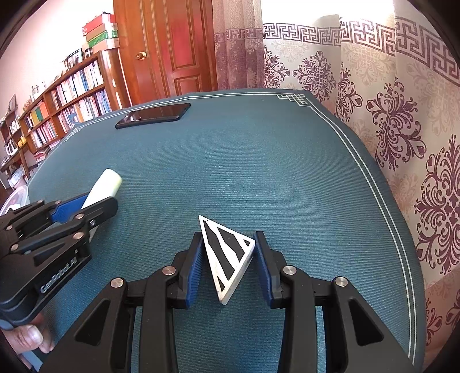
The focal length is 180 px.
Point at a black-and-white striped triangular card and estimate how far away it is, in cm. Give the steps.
Pixel: (229, 249)
Opposite edges: (208, 261), (253, 250)
Size in pixels = sqrt((253 - 208)^2 + (261 - 250)^2) = 46 px
Real size: about 2.6 cm
Distance = focal length * real size / size in pixels = 180 * 2.6 / 46 = 10.2 cm
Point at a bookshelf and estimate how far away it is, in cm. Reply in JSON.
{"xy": [93, 91], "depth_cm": 86.9}
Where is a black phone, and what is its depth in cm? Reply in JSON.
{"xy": [168, 113], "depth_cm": 31.1}
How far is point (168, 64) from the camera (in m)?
0.955
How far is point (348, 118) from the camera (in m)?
0.233
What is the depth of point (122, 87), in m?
0.997
